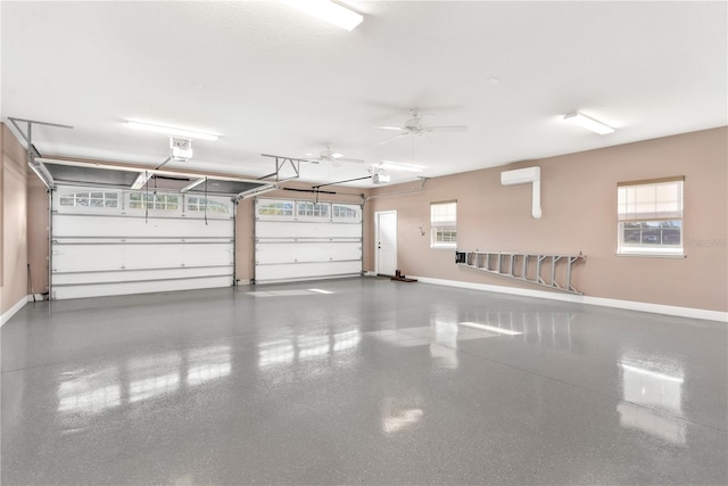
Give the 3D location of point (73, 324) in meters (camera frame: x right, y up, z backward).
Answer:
(-3.98, -1.12, -4.85)

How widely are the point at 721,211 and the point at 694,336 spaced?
2007mm

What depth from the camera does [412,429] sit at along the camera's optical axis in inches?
87.1

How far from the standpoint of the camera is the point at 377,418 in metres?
2.35

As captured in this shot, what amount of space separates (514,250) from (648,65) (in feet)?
15.6

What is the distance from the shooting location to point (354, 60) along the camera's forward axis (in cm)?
312

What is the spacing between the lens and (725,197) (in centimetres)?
496

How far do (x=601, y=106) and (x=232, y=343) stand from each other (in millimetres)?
5136

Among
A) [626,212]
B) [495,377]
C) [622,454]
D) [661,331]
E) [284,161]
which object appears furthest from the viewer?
[284,161]

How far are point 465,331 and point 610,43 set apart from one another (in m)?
3.30

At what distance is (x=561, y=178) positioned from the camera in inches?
267

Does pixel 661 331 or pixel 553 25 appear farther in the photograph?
pixel 661 331

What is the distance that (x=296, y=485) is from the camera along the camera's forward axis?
1720 mm

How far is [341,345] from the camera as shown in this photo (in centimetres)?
394

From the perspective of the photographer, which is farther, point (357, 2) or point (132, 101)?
point (132, 101)

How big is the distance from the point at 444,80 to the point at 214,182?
17.2 feet

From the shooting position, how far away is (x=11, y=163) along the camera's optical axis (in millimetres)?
5215

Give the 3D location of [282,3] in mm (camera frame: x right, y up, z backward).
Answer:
(-544, 1597, -2367)

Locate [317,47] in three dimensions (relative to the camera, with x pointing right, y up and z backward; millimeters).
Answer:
(-377, 1603, -2900)

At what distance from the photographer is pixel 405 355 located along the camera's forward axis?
3.60 m

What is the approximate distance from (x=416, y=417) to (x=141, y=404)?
1.97 metres

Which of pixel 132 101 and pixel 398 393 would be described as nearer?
pixel 398 393

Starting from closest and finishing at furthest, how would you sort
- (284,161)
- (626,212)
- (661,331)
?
(661,331) < (626,212) < (284,161)
